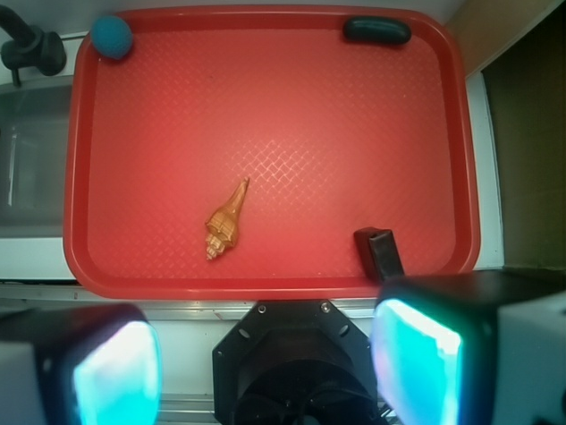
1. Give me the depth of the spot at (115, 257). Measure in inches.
11.2 inches.
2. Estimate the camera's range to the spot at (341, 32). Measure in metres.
0.320 metres.
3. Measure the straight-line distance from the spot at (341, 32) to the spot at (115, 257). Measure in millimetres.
338 millimetres.
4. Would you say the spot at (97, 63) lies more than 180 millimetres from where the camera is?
Yes.
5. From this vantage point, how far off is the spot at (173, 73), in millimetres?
305 millimetres.
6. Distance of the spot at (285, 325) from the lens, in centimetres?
26.8 centimetres.
